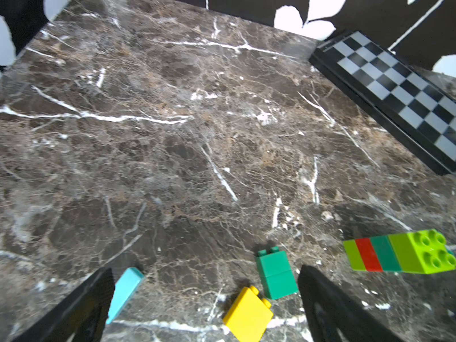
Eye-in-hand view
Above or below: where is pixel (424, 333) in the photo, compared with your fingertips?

below

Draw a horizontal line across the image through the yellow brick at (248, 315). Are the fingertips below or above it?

above

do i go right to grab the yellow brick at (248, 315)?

yes

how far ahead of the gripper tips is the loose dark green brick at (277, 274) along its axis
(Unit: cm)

approximately 7 cm

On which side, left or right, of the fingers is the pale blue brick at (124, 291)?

left

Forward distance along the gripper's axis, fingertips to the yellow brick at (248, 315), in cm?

approximately 4 cm

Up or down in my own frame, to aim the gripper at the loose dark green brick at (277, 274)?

down

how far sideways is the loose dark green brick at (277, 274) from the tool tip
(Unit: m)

0.08 m to the right

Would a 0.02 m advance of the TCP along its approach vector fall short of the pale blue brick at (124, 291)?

yes

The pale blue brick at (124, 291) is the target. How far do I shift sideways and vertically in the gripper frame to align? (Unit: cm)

7 cm to the left / 8 cm down

